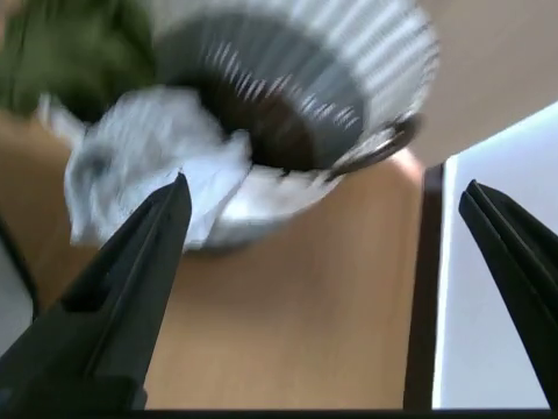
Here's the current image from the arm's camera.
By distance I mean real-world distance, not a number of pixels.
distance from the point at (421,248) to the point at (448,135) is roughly 31.0 cm
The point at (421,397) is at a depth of 84.9 cm.
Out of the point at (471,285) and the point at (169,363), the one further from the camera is the point at (471,285).
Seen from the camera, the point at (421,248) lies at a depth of 100.7 cm.
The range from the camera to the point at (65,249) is 67.5 cm.
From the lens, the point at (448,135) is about 97.3 cm away.
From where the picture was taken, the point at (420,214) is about 103.7 cm away.
